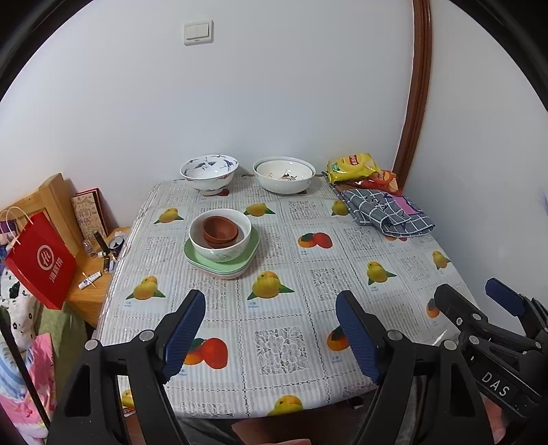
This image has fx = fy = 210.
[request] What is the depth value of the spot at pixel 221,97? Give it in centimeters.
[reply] Close to 55.2 centimeters.
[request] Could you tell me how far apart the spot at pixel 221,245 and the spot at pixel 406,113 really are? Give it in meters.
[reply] Looks like 0.879 meters.
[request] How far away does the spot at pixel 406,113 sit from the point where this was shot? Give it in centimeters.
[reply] About 63.0 centimeters.
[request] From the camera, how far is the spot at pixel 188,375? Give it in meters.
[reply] I'd say 0.257 meters.
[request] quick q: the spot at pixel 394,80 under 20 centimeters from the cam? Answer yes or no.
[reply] no
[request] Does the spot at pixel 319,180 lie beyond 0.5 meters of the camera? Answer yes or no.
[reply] yes
